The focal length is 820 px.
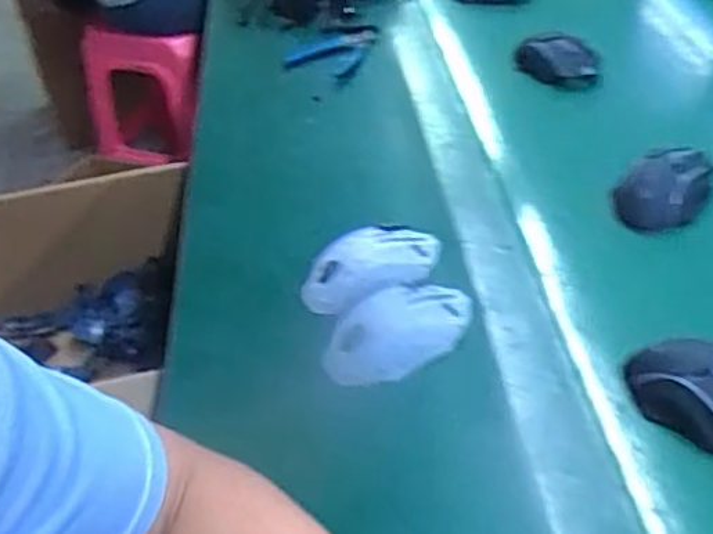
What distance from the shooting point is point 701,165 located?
71.6 cm

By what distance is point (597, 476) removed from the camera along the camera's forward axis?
50.8 cm

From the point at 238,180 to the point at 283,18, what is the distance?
1.223ft

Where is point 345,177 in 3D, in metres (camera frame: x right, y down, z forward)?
(-0.011, -0.087, 0.801)

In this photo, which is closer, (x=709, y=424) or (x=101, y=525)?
(x=101, y=525)

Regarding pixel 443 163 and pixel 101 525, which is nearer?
pixel 101 525

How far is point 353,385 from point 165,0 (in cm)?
146.0

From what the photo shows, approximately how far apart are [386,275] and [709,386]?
250 millimetres

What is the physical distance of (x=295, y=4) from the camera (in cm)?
116.2

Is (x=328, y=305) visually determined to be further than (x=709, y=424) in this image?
Yes

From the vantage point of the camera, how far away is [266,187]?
816 millimetres

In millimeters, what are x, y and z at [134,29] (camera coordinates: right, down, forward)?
(-504, -541, 1881)

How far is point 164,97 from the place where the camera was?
1.863 m

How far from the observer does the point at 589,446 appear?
52.5 centimetres

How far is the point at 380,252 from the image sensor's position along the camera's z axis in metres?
0.667

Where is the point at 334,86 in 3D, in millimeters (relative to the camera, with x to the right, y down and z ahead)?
(-26, -210, 954)

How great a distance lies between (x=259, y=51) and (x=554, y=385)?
2.344 feet

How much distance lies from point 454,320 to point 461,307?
12 mm

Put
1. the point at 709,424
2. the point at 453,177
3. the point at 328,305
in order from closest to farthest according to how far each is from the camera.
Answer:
the point at 709,424 < the point at 328,305 < the point at 453,177

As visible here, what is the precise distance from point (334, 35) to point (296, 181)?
340mm

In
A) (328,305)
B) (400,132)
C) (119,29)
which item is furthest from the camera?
(119,29)

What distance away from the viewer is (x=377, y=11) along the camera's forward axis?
43.67 inches

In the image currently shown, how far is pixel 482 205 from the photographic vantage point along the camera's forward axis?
0.743 m
